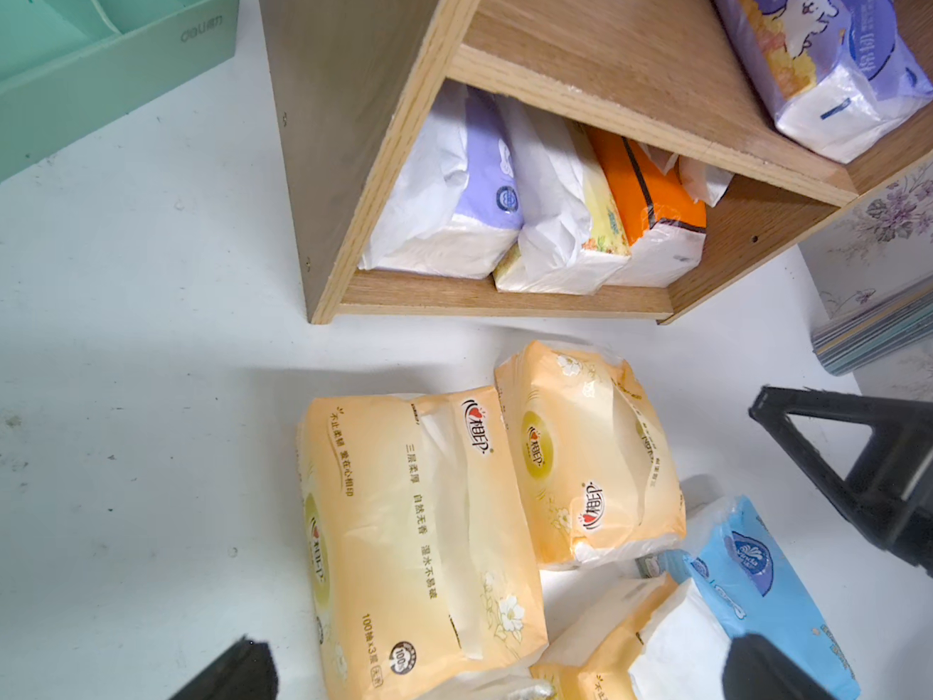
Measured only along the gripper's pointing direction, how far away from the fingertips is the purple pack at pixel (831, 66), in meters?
0.22 meters
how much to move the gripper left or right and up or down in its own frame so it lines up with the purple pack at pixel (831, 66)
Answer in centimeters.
16 centimeters right, then 11 centimeters up
